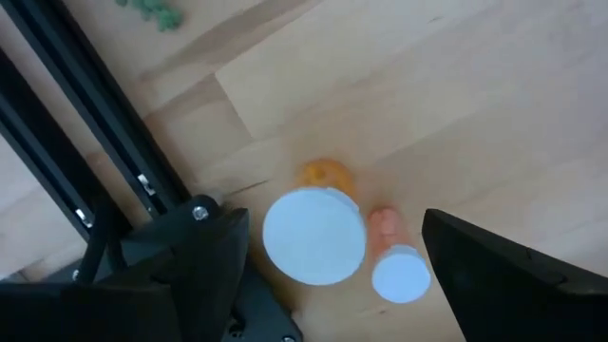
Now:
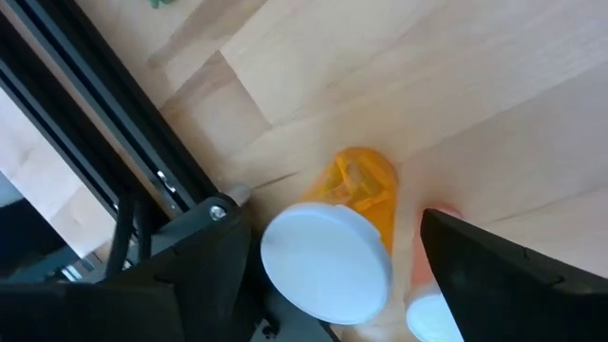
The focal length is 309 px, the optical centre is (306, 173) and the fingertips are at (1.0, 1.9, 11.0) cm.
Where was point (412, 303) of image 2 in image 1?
[377, 265]
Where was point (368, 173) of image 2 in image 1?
[335, 176]
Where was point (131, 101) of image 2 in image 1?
[117, 108]
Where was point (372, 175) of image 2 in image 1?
[338, 178]
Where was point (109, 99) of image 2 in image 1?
[99, 104]
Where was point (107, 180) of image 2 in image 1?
[74, 183]
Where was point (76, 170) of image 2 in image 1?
[36, 171]
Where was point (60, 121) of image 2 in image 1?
[28, 121]
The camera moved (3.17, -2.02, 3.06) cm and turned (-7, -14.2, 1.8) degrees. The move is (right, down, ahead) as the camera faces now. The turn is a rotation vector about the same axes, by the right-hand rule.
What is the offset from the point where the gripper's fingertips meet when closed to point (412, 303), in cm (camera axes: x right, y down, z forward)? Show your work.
Match in image 1: (377, 265)
Lens distortion: small
Without the rotation = (377, 265) rotated by (7, 14.2, -1.8) degrees = (463, 228)
Parallax in y = 228 - 303 = -75 px
Pixels from centre = 228 - 173 = 55 px
Depth = (focal length * move down - pixels from centre * move ahead) / parallax = (309 * (-2.02) - 55 * 3.06) / (-75) = (-624.18 - 168.3) / (-75) = -792.48 / (-75) = 10.6 cm
Right of the camera = (x - centre x) * depth / focal length = (412 - 306) * 10.6 / 309 = 3.6 cm
Down from the camera = (y - centre y) * depth / focal length = (303 - 173) * 10.6 / 309 = 4.5 cm
From the fingertips = (right, down, depth) - fingertips = (3.6, 4.5, 10.6) - (1.0, 1.9, 11.0) = (2.6, 2.6, -0.4) cm
Is that point where the fingertips would close? no
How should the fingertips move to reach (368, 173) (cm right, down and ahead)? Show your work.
Match in image 1: (335, 176)
Lens distortion: small
Without the rotation = (335, 176) rotated by (7, 14.2, -1.8) degrees = (416, 135)
Parallax in x = 416 - 368 = 48 px
Pixels from centre = 416 - 306 = 110 px
Depth = (focal length * move right - pixels from centre * move ahead) / parallax = (309 * 3.17 - 110 * 3.06) / 48 = (979.53 - 336.6) / 48 = 642.93 / 48 = 13.4 cm
Right of the camera = (x - centre x) * depth / focal length = (368 - 306) * 13.4 / 309 = 2.7 cm
Down from the camera = (y - centre y) * depth / focal length = (173 - 173) * 13.4 / 309 = 0.0 cm
From the fingertips = (right, down, depth) - fingertips = (2.7, 0.0, 13.4) - (1.0, 1.9, 11.0) = (1.7, -1.9, 2.4) cm
Is that point where the fingertips would close? no
